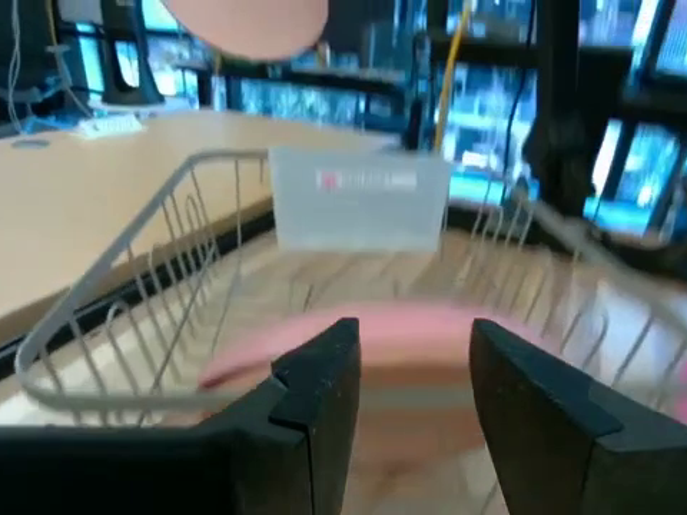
Find the depth of the surface at [434, 72].
a) 99 cm
b) 205 cm
c) 877 cm
d) 424 cm
=> a)
How far into the scene is the surface at [100, 170], counting from the camera?
a) 91 cm
b) 357 cm
c) 227 cm
d) 144 cm
=> a)
How far is the surface at [490, 335] from where the picture was taken?
a) 16 cm
b) 9 cm
=> b)
Which one is more in the foreground, the surface at [553, 242] or the surface at [314, 356]?
a) the surface at [553, 242]
b) the surface at [314, 356]
=> b)
What's the depth to the surface at [55, 236]?
a) 14 cm
b) 131 cm
c) 30 cm
d) 63 cm
=> d)
distance camera the surface at [192, 238]
a) 37 cm
b) 65 cm
=> b)
Give me the direct distance from the surface at [192, 238] to the surface at [490, 335].
a) 261 cm
b) 60 cm
c) 160 cm
d) 98 cm
=> b)
